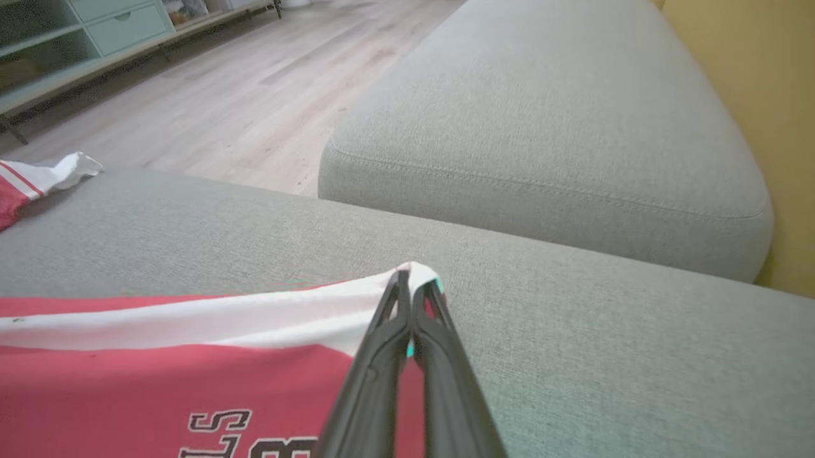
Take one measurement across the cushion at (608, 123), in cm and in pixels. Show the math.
Physical size: about 49.5 cm
Endpoints: (383, 79), (749, 151)
Size in pixels = sqrt((749 - 383)^2 + (151 - 79)^2) = 373 px
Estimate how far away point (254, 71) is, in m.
1.635
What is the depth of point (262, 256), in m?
0.233
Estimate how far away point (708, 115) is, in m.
0.387
